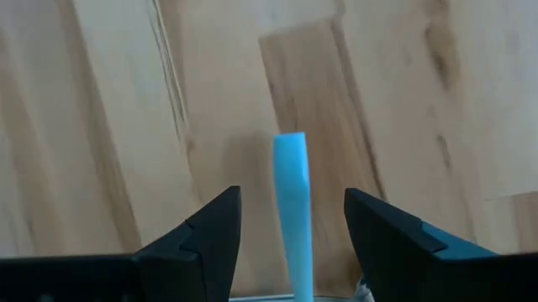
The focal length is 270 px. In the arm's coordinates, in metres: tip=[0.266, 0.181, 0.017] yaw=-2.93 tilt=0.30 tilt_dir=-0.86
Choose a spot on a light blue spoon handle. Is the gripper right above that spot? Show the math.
Light blue spoon handle: pixel (292, 169)
Where the gripper would land: (301, 192)
Offset right in the image ≈ -0.004 m
Offset up in the image ≈ 0.010 m
Image right, in the arm's axes = (cos(yaw), sin(yaw)) = (cos(-2.93), sin(-2.93)) = (-0.978, -0.210)
Image up, in the arm's axes = (-sin(yaw), cos(yaw)) = (0.210, -0.978)
Move = offset right × image right + offset up × image up = -0.004 × (-0.978, -0.210) + 0.010 × (0.210, -0.978) = (0.006, -0.009) m
New position = tip + move = (0.266, 0.181) + (0.006, -0.009) = (0.272, 0.172) m
Distance to move = √(0.006² + (-0.009)²) = 0.011 m
Lined up (within 0.02 m)? 0.011 < 0.02, so yes
